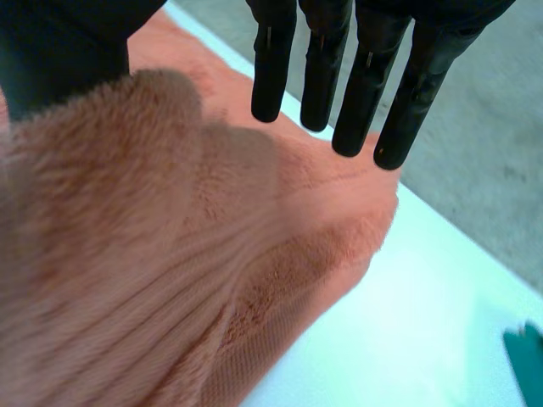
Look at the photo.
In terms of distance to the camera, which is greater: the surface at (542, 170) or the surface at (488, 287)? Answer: It would be the surface at (542, 170).
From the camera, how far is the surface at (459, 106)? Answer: About 47.8 centimeters.
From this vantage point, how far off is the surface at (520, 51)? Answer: About 43.3 centimeters.
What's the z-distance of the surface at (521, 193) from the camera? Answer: I'd estimate 46.5 centimeters.
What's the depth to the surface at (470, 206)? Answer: Looks like 49.9 centimeters.
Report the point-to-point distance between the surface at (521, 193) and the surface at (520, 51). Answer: roughly 19.0 centimeters
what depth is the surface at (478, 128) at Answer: The depth is 47.3 centimeters.
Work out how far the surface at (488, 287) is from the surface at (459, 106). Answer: Straight line: 26.4 centimeters.
